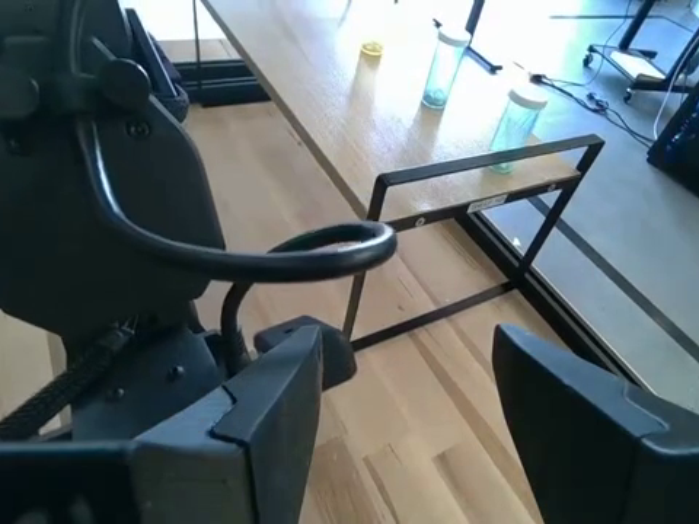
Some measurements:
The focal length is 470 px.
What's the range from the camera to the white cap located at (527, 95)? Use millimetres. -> 321 mm
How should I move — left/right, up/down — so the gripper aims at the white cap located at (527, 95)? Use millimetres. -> right by 96 mm, then up by 50 mm
